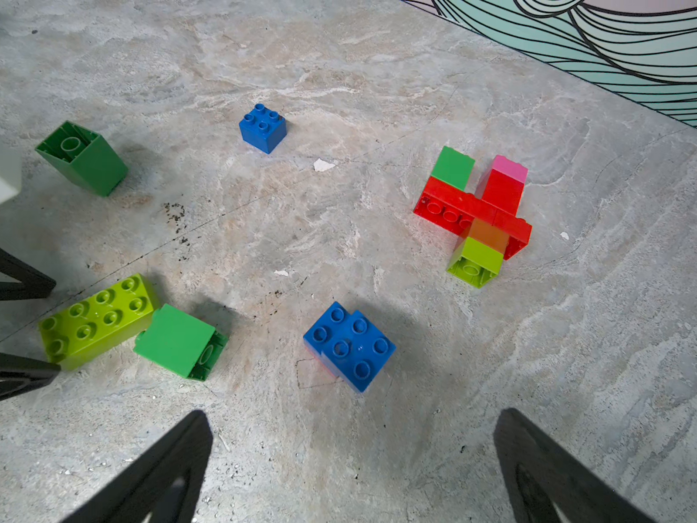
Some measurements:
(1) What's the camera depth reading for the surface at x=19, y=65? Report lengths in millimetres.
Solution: 298 mm from the camera.
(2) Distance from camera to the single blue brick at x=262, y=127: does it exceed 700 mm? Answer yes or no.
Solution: no
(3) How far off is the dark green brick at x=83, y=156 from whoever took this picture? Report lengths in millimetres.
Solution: The camera is 225 mm from the dark green brick at x=83, y=156.
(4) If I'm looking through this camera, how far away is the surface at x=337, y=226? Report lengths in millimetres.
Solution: The depth is 271 mm.
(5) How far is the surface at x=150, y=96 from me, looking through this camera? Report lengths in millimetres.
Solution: Looks like 304 mm.
